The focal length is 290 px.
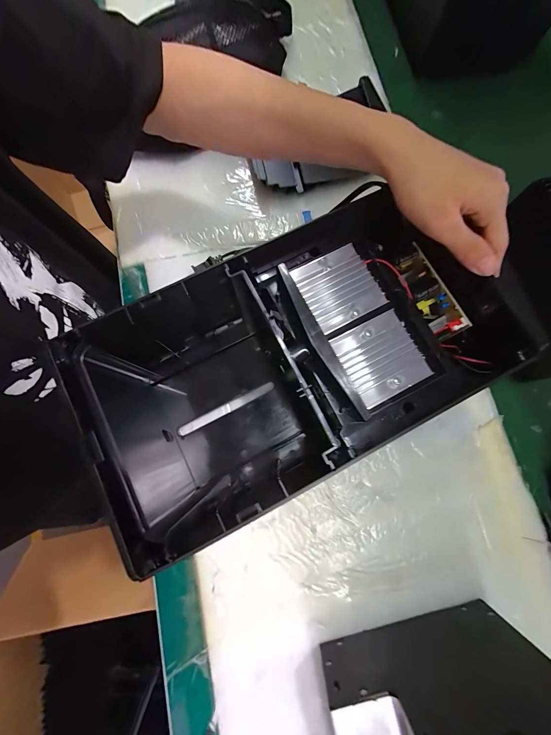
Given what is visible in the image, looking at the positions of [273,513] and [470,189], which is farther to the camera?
[273,513]

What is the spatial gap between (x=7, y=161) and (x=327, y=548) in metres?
0.46

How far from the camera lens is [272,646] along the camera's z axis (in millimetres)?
306

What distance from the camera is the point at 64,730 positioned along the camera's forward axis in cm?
68.2

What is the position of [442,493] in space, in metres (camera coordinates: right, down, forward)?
(0.194, 0.146, 0.330)

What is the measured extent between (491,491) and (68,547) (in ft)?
2.81

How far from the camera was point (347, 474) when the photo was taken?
0.34 meters

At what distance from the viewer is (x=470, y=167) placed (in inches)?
8.27

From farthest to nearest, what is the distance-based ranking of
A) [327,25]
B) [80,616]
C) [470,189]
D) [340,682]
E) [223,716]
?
[80,616] → [327,25] → [223,716] → [340,682] → [470,189]

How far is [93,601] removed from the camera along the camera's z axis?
609 mm

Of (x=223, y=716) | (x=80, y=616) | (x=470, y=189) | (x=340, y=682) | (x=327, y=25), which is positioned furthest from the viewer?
(x=80, y=616)

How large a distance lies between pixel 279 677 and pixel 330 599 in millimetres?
88

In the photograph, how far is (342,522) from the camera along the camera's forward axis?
12.86 inches

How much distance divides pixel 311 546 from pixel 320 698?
13.7cm

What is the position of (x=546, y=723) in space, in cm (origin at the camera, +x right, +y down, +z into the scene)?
(17.6, 23.0, 18.3)

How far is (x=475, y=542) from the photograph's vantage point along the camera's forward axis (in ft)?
1.04

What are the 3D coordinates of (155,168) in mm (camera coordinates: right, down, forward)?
(-164, -277, 414)

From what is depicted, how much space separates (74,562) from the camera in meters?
0.67

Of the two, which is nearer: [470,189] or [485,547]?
[470,189]

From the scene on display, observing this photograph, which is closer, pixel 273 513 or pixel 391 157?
pixel 391 157

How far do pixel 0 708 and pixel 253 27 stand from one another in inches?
51.59

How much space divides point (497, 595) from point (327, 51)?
773 mm

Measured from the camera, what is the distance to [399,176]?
225 mm
